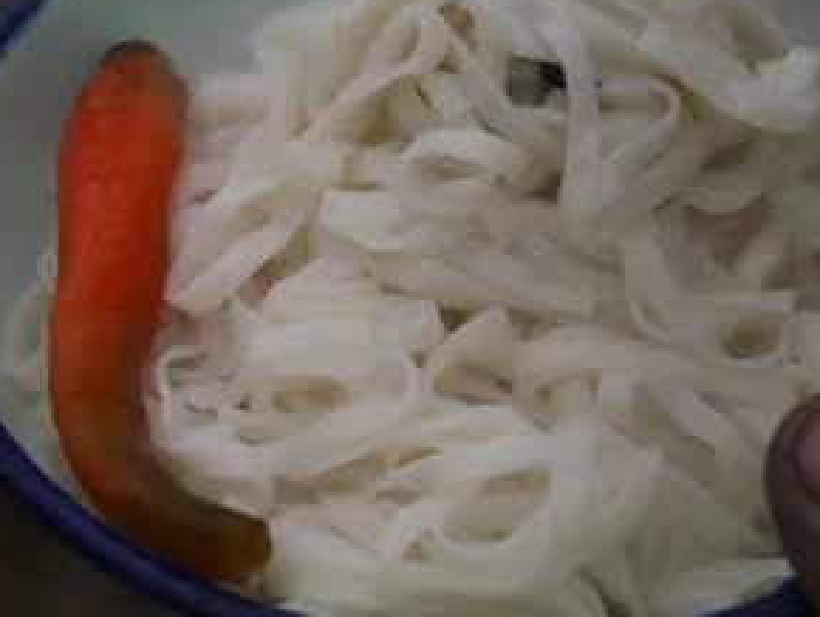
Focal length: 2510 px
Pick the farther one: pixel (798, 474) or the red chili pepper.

The red chili pepper is the more distant one.

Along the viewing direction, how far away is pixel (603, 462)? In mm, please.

It's 342 mm away.

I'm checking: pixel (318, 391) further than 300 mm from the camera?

yes

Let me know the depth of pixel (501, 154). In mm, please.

355 mm, roughly.

